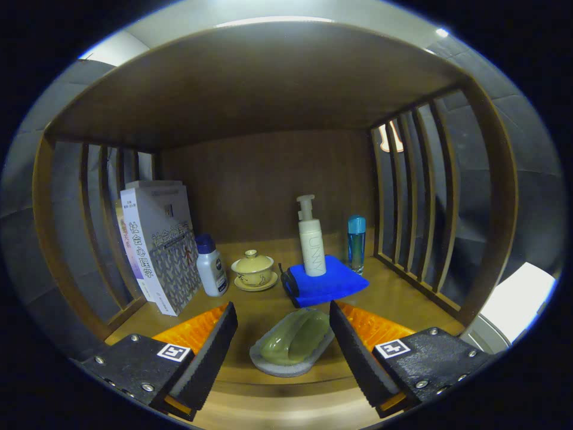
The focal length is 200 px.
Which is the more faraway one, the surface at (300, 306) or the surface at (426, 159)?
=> The surface at (300, 306)
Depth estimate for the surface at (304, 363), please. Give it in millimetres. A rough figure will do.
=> 145mm
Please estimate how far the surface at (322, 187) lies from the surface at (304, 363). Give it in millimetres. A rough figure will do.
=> 384mm
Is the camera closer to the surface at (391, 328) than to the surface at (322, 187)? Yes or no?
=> Yes
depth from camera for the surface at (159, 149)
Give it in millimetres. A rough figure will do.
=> 366mm
